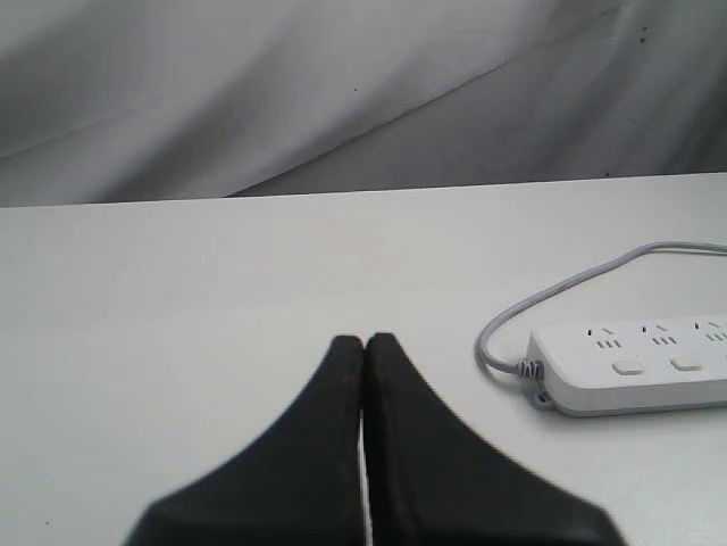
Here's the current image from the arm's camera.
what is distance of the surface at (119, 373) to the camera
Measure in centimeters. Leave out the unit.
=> 40.7
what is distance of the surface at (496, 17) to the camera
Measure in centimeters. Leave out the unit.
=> 90.9
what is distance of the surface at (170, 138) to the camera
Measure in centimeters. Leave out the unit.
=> 88.1
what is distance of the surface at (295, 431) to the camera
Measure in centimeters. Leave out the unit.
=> 7.7
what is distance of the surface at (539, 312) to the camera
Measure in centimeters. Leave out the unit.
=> 48.7
